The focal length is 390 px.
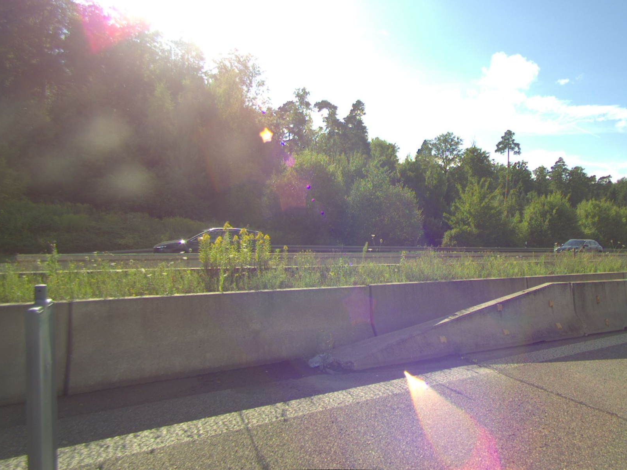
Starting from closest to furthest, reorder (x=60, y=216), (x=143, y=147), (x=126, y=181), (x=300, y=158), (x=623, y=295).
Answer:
(x=623, y=295), (x=60, y=216), (x=300, y=158), (x=126, y=181), (x=143, y=147)

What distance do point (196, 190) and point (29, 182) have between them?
14.6m

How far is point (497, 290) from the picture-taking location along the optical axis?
260 inches

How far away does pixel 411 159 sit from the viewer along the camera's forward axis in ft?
209

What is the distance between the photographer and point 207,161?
139 ft

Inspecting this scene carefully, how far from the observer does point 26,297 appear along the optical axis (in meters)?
4.14

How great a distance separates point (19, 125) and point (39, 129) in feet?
5.19

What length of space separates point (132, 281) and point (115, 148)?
39430mm

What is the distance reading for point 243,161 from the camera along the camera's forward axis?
4061 cm

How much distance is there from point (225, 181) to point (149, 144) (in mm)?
8714

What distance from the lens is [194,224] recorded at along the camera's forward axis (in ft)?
98.2

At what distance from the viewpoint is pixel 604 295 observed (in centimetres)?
651

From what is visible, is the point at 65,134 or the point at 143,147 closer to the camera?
the point at 65,134

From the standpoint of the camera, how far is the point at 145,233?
2551cm

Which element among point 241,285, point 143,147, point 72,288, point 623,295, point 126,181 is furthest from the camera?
point 143,147

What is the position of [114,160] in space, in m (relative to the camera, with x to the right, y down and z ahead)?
(-18.09, -6.51, 36.55)

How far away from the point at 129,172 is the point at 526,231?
40.8 metres

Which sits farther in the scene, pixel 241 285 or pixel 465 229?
pixel 465 229

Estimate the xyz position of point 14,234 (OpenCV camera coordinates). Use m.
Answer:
(-16.14, -0.05, 21.96)

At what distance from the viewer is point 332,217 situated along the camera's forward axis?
90.5 ft

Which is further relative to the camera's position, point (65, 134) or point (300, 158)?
point (65, 134)

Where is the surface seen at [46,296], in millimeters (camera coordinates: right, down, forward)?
(-2801, 626, 4249)

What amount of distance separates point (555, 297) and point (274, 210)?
2373cm
